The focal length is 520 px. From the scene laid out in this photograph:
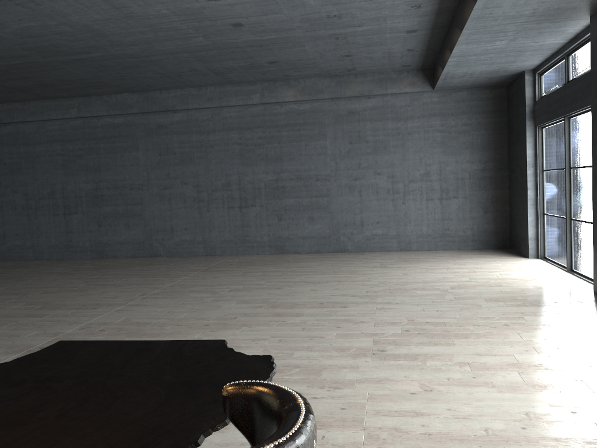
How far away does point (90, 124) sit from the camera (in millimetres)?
13866

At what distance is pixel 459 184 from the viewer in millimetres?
12352

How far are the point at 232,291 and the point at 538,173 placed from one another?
6551 millimetres

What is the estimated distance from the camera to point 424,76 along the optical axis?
39.9 feet

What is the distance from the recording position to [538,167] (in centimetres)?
1039

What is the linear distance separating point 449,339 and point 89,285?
7096 mm

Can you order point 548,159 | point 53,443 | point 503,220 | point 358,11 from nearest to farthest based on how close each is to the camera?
point 53,443
point 358,11
point 548,159
point 503,220

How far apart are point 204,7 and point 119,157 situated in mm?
7304

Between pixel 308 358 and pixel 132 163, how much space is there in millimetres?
10199

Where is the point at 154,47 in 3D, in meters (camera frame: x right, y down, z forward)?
(-2.62, -3.11, 9.41)

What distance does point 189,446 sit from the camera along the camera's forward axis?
151 cm

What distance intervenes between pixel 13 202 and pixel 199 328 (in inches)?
420

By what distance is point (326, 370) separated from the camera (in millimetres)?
4679

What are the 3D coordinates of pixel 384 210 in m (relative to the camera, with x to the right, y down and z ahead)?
(2.11, -0.21, 12.69)

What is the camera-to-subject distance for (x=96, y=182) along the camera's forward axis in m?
13.9

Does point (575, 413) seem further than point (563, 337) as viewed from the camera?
No

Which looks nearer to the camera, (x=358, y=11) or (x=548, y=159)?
(x=358, y=11)

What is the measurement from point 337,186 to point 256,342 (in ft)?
25.1

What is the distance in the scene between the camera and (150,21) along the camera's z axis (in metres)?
7.98

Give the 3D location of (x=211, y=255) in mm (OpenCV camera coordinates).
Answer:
(-2282, 969, 13533)

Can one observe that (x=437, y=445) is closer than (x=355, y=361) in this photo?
Yes

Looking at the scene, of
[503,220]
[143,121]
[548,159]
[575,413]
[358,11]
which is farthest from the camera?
[143,121]

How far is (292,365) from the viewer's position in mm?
4859
